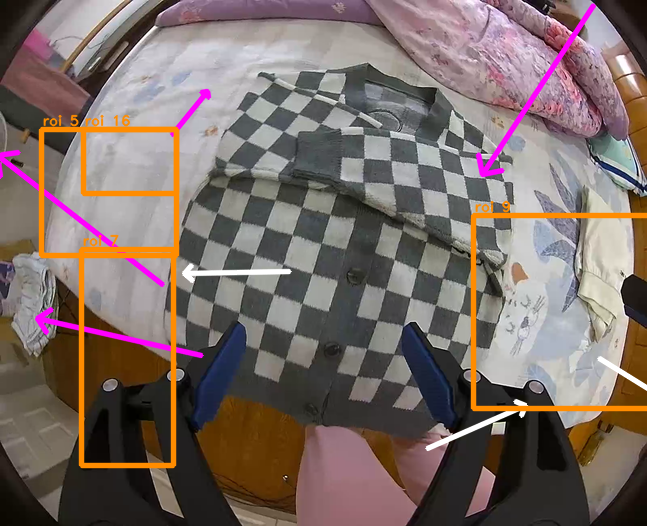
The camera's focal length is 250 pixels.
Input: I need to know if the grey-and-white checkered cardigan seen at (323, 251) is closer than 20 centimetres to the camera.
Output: No.
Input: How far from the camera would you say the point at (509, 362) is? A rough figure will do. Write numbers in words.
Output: Thirty-six centimetres.
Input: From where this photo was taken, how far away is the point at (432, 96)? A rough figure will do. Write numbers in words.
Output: Thirty-nine centimetres.
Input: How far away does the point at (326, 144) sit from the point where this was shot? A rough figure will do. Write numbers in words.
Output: Thirty-seven centimetres.
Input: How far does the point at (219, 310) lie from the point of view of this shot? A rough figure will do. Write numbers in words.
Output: Thirty-six centimetres.
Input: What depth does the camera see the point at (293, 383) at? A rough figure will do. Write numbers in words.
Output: Thirty-six centimetres.
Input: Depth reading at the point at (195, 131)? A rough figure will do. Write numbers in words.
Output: Forty centimetres.
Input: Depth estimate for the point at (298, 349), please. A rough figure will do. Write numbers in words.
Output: Thirty-six centimetres.
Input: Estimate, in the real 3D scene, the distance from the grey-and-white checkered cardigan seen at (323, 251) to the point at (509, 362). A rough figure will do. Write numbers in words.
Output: Forty-three centimetres.
